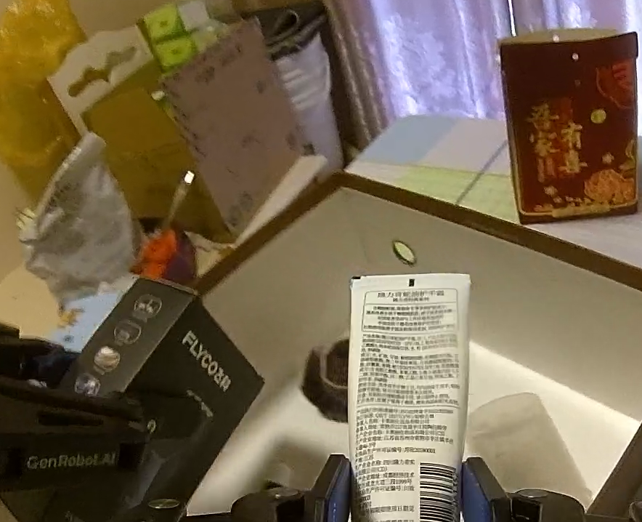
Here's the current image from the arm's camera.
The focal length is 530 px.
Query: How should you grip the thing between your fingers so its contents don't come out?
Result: Gently, without squeezing it hard
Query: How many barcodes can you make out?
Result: One
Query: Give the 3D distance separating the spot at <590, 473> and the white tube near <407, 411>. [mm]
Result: Roughly 195 mm.
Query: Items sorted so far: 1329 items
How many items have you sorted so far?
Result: 1329 items
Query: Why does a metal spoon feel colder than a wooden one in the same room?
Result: Metal conducts heat away from your hand faster than wood does.
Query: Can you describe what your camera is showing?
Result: A printed squeeze tube is held up in front of an open drawer or box-like space, with a black box, a dark red packet with gold decoration and assorted packaging around it.
